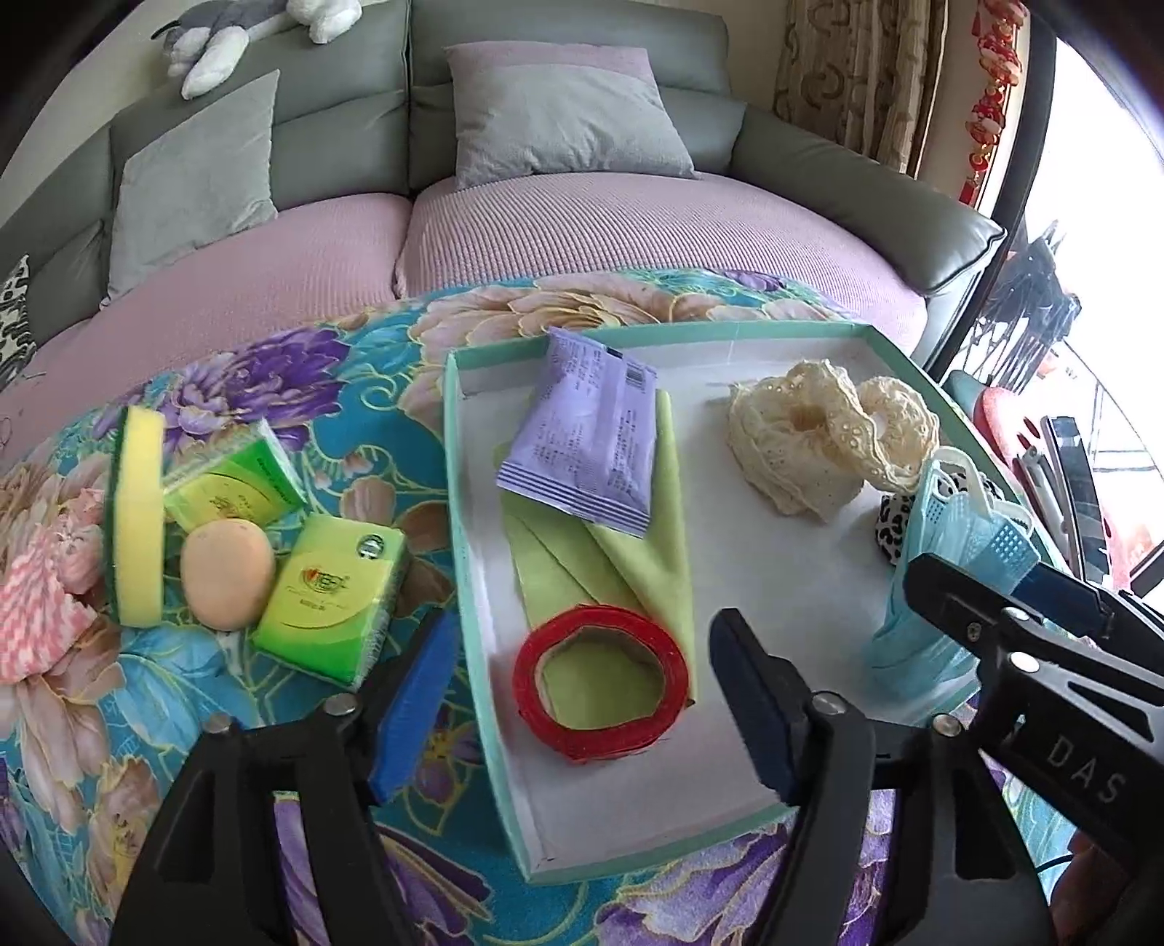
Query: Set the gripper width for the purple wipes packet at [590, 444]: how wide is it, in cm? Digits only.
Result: 5.6
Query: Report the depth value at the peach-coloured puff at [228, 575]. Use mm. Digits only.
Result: 144
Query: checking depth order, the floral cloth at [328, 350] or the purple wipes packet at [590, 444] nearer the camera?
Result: purple wipes packet
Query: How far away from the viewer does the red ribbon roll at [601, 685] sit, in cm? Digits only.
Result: 14.7
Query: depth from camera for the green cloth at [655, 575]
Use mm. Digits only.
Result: 161
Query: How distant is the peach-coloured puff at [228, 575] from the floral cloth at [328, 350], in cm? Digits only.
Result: 18.4
